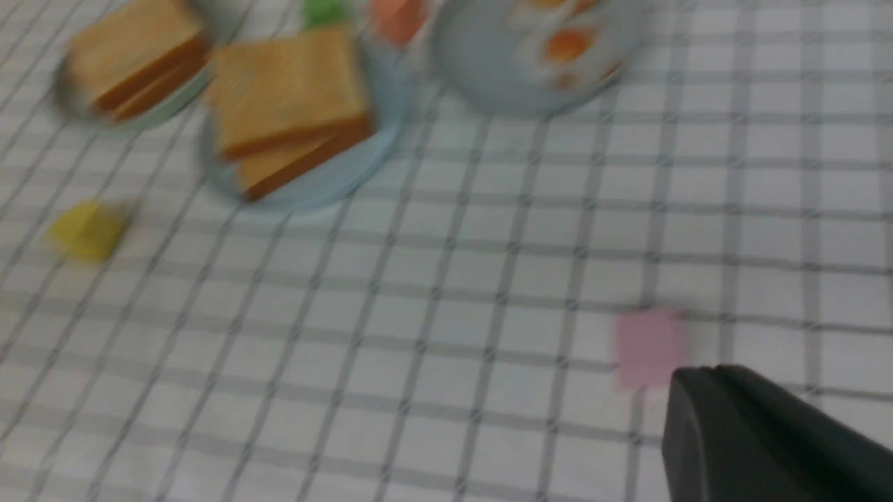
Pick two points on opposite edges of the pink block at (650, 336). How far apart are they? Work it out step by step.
Actual span: about 4.9 cm
Edges: (648, 309), (655, 388)
Span in pixels = sqrt((655 - 648)^2 + (388 - 309)^2) = 79 px
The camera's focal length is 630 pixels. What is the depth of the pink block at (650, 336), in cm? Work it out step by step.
Distance = focal length * actual span / span in pixels = 630 * 4.9 / 79 = 39.1 cm
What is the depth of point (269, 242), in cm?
50.3
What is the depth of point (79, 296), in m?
0.514
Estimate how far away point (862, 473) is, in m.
0.081
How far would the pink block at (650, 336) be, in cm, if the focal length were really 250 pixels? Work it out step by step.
Distance = focal length * actual span / span in pixels = 250 * 4.9 / 79 = 15.5 cm
